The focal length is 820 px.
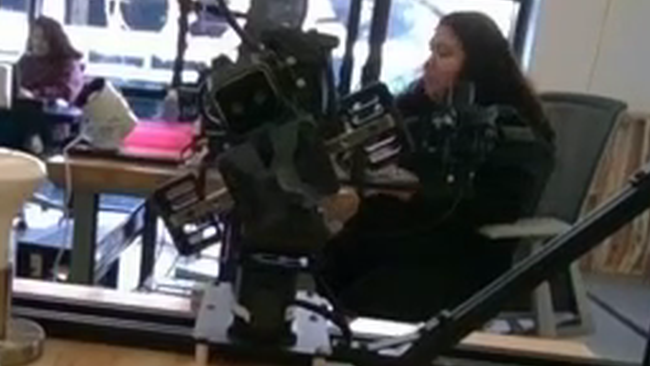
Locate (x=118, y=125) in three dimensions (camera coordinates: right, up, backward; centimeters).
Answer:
(-55.8, 15.6, -219.0)

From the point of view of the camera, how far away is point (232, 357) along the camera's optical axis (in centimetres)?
76.9

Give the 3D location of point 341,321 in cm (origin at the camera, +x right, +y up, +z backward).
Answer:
(1.4, -13.7, -82.5)

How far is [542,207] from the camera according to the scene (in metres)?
2.326

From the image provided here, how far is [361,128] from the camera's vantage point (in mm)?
608

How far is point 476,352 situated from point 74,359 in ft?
1.260

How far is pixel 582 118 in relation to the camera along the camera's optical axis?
8.169 feet

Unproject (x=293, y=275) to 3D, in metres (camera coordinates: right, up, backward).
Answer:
(-0.031, -0.086, -0.765)

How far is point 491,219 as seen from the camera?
218.8 cm

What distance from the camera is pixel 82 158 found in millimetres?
2030

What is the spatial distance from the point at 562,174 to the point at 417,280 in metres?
0.524

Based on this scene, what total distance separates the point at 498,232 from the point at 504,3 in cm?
234.0

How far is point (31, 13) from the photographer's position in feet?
14.088

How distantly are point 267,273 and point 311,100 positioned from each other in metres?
0.177

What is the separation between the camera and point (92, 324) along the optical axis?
75.9 centimetres

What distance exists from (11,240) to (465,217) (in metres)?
1.625

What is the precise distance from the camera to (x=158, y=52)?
442.7cm
